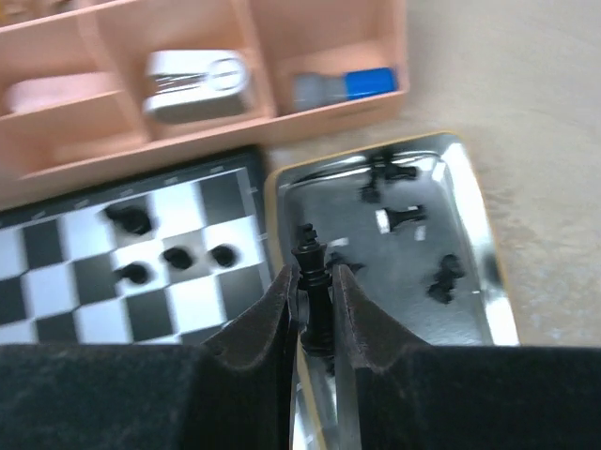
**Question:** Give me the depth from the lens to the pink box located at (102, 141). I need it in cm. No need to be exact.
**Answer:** 29 centimeters.

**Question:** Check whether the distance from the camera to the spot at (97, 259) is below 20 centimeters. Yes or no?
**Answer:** No.

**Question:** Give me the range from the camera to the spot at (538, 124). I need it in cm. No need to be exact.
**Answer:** 27 centimeters.

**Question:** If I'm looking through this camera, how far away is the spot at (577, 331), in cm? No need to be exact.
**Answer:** 25 centimeters.

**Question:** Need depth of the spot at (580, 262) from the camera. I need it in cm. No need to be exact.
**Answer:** 26 centimeters.

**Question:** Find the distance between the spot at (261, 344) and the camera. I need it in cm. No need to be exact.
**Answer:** 8 centimeters.

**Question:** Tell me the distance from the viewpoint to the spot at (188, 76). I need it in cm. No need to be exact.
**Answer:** 25 centimeters.

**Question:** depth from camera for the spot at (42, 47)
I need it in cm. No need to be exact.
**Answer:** 24 centimeters.

